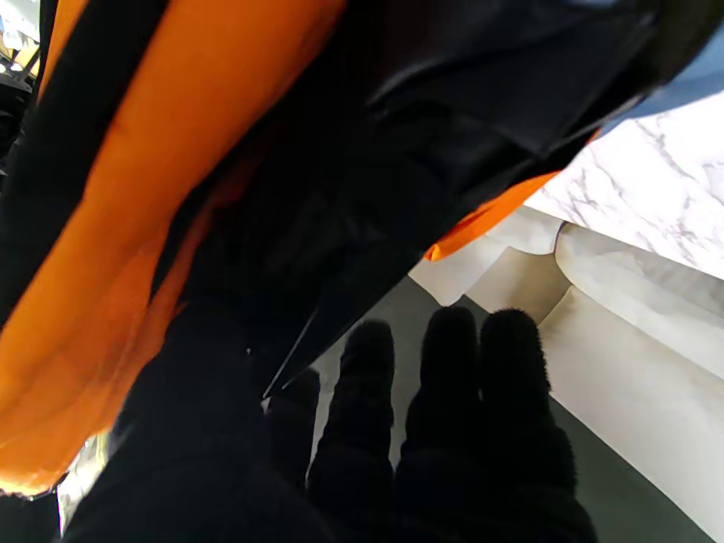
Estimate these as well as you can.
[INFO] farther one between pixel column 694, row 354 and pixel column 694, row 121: pixel column 694, row 354
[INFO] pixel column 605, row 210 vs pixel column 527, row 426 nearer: pixel column 527, row 426
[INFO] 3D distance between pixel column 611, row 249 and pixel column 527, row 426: 599 millimetres
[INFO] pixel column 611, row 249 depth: 605 millimetres
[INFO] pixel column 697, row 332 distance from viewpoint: 510 millimetres
